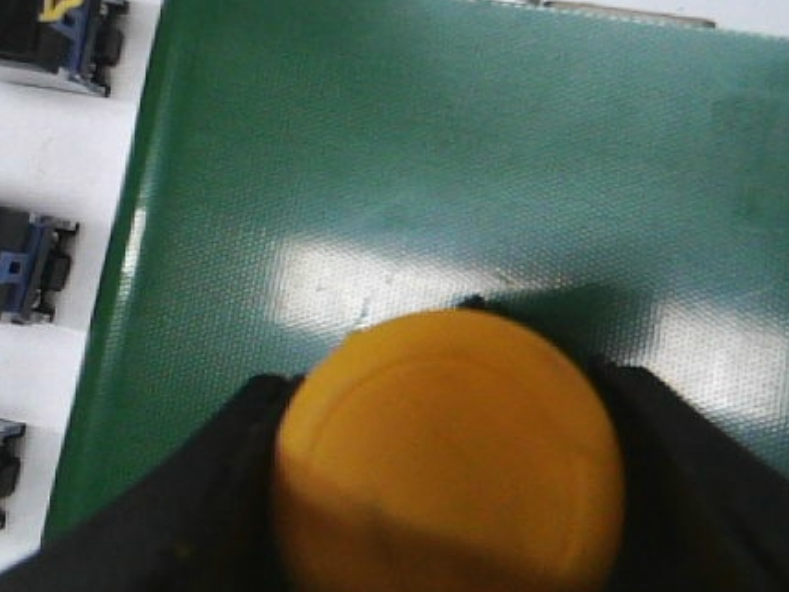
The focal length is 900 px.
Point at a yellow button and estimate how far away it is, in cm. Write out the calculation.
Location: (450, 485)
Endpoints: (277, 532), (618, 450)
Size in pixels = √((618 - 277)² + (532 - 450)²) = 351 px
Actual size ≈ 3.8 cm
Distance = focal length · actual size / size in pixels = 900 · 3.8 / 351 = 9.7 cm
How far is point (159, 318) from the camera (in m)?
0.177
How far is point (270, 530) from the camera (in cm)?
10.2
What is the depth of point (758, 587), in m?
0.075
